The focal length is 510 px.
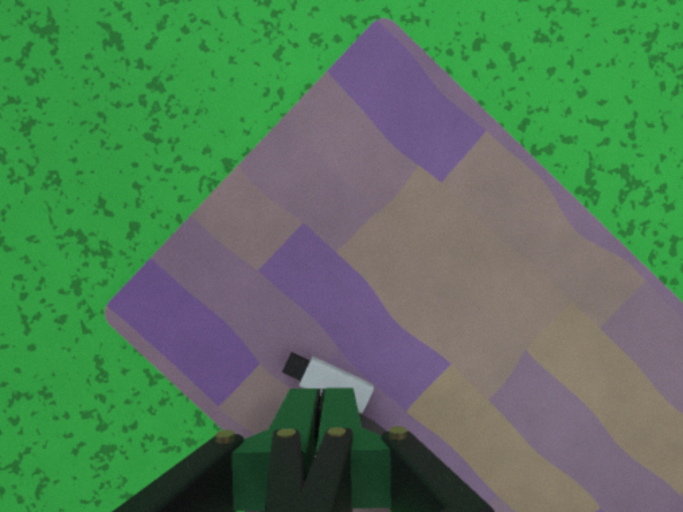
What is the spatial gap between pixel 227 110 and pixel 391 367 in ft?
0.58

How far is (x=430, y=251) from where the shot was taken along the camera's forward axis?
295mm

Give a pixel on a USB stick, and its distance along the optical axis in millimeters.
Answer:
[327, 378], 292 millimeters

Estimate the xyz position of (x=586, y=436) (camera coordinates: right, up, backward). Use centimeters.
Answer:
(14.4, -10.5, -30.1)

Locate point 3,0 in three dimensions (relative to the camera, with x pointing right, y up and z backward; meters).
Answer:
(-0.192, 0.146, -0.290)

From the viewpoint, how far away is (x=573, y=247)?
0.29 metres

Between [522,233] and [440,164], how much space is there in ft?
0.20

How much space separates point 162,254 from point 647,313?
0.28 meters

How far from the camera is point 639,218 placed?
0.963 feet

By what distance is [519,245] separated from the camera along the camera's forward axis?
0.29 m

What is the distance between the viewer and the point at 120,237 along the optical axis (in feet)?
0.98

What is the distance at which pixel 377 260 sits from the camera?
0.30 metres

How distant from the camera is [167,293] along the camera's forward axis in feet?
0.98

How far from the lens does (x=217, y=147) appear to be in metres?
0.29
